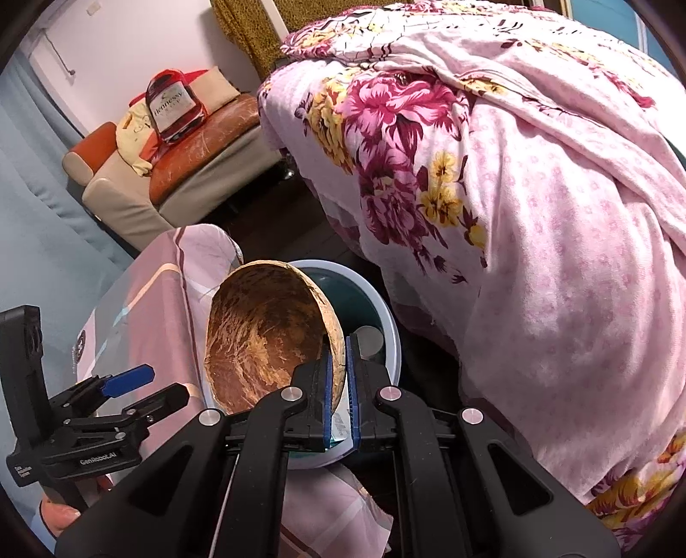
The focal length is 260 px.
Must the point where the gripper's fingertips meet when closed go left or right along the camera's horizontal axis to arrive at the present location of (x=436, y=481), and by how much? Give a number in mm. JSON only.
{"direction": "right", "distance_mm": 21}

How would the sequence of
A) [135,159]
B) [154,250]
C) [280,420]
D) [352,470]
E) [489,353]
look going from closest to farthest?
[280,420] < [489,353] < [352,470] < [154,250] < [135,159]

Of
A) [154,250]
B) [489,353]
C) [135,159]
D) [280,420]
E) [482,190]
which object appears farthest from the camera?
[135,159]

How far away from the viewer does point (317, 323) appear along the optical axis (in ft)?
0.486

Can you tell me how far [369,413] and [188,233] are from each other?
0.517 metres

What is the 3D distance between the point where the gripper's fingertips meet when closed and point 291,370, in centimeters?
4.6

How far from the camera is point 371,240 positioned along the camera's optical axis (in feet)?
1.051

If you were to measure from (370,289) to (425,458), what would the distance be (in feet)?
0.717

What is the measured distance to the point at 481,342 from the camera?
0.590 ft

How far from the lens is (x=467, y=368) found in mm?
214

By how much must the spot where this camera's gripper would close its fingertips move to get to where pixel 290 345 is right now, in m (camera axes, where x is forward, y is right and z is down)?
(0.030, -0.032, 0.006)

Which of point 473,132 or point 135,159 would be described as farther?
point 135,159

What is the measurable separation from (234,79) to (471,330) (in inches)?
68.95

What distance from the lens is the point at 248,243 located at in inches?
44.20

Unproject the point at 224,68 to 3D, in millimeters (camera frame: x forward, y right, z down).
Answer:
(1103, -694, -1261)

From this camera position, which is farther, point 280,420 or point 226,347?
point 226,347

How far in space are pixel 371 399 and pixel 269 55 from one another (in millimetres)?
1675

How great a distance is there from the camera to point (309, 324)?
152mm

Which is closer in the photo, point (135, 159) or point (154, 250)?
point (154, 250)

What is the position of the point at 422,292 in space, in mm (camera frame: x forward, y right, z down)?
(293, 97, 17)

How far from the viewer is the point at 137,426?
10.6 cm

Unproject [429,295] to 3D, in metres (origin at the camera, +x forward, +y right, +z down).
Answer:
(0.278, 0.100, 0.020)

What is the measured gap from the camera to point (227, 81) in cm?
106.5

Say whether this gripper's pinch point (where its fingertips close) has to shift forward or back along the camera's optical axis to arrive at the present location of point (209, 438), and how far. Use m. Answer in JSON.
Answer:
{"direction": "back", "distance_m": 0.073}

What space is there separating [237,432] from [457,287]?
0.655 feet

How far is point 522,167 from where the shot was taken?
0.399ft

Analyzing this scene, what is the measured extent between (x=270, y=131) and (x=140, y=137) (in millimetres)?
1043
